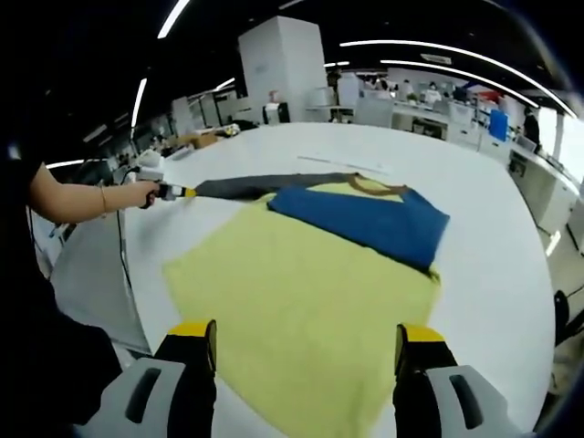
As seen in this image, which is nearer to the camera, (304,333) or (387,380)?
(387,380)

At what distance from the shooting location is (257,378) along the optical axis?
147mm

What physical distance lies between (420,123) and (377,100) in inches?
111.98

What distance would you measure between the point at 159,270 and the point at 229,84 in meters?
6.400

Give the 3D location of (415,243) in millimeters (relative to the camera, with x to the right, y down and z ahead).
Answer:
(159, 12, 238)

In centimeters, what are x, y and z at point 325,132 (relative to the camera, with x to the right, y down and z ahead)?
(11.2, -49.3, 83.9)

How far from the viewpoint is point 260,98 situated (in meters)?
2.588

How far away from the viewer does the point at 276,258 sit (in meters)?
0.266

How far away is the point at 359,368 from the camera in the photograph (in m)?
0.144

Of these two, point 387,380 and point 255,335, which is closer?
point 387,380

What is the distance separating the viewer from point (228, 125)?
120.5cm

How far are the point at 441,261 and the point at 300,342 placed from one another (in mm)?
212

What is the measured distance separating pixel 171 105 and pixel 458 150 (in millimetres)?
6833

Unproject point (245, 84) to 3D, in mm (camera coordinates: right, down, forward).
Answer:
(-986, -2641, 2532)

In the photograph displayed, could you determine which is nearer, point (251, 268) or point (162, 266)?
point (251, 268)

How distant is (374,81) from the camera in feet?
11.666

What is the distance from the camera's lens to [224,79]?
4.155 m

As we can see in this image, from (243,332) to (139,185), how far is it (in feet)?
1.242

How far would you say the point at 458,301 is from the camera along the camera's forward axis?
0.549 feet

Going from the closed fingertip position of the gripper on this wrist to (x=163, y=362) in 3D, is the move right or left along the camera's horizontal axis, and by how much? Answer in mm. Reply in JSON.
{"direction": "left", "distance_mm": 69}

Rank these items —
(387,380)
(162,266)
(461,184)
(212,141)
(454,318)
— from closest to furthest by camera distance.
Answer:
(387,380)
(454,318)
(162,266)
(461,184)
(212,141)

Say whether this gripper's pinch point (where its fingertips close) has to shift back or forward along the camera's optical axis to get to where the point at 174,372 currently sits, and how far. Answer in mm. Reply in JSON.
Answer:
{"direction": "back", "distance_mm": 79}

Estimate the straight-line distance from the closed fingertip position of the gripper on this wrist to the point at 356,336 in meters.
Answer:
0.076

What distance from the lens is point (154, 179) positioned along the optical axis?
0.342 m

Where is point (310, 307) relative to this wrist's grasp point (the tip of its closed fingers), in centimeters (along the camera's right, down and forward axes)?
(-0.2, 2.5, 7.5)

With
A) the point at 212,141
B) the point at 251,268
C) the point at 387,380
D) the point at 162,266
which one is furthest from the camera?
the point at 212,141

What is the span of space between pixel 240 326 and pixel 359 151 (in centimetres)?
58.9
